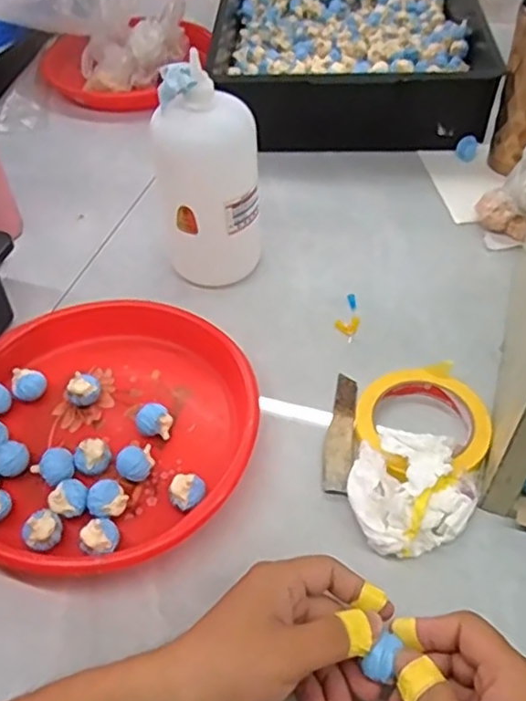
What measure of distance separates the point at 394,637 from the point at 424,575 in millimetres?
85

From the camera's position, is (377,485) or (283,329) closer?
(377,485)

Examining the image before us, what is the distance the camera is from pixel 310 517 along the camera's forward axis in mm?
484

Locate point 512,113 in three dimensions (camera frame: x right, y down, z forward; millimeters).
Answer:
(271, -257, 706)

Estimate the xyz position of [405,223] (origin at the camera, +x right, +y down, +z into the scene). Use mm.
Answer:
(158, -142, 723)

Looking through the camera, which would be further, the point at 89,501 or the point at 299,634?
the point at 89,501

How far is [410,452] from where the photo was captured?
1.559ft

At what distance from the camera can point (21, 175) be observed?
0.82 metres

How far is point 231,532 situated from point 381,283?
30.6 centimetres

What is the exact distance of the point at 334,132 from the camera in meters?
0.79

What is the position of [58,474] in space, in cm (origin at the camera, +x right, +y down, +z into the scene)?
(-15.5, 9.4, 49.2)

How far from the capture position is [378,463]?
478 mm

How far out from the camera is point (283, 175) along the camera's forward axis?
30.81 inches

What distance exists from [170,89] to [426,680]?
46.5cm

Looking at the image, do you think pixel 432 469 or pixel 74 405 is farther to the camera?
pixel 74 405

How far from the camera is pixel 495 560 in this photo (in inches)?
17.88

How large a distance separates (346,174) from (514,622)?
0.54 m

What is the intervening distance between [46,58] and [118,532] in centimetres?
75.0

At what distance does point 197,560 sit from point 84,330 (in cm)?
24.0

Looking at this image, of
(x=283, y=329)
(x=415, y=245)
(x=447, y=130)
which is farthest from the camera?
(x=447, y=130)

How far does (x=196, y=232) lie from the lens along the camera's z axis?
602 mm

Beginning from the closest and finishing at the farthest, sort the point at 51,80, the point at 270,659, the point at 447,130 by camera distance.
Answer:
1. the point at 270,659
2. the point at 447,130
3. the point at 51,80

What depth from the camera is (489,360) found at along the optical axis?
582mm
